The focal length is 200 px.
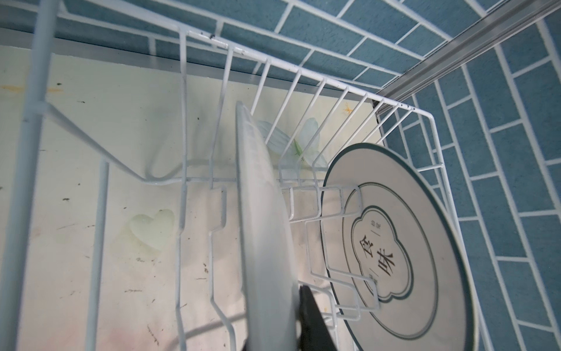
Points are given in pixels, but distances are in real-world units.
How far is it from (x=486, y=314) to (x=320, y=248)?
343 millimetres

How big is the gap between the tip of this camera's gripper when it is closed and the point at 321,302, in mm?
178

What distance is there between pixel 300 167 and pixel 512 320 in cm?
41.4

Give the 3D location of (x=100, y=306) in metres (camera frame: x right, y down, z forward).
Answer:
(-0.141, 0.087, 0.150)

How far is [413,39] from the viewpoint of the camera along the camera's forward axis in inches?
11.84

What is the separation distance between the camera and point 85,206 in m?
0.16

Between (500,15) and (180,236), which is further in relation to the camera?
(500,15)

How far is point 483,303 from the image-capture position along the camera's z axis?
1.132 ft

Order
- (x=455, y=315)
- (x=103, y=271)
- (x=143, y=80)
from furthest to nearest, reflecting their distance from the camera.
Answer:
(x=143, y=80) > (x=103, y=271) > (x=455, y=315)

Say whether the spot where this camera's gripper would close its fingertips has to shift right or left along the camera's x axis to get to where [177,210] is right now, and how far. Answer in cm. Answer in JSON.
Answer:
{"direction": "left", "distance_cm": 10.2}

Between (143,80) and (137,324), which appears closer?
(137,324)

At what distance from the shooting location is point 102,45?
20.0 centimetres

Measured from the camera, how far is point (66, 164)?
6.17 inches

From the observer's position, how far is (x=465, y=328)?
95mm

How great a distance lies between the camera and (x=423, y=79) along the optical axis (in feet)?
1.22

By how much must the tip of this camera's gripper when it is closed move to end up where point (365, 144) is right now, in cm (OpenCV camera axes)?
(6.5, -8.0, 6.5)

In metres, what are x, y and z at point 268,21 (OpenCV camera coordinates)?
(-0.018, -0.169, 0.219)

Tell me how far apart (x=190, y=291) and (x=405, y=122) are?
476 mm

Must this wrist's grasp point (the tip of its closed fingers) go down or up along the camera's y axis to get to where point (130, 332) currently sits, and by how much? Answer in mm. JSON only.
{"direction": "down", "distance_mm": 59}

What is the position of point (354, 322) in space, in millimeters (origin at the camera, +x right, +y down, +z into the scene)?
(69, 131, 200)

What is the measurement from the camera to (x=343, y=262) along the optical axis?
22.6 cm

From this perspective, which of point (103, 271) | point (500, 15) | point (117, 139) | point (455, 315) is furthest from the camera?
point (500, 15)

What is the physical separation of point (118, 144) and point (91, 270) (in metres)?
0.10

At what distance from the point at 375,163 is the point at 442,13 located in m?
0.27

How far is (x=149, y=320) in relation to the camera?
0.16 meters

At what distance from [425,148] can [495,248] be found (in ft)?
0.63

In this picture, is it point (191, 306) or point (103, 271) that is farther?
point (191, 306)
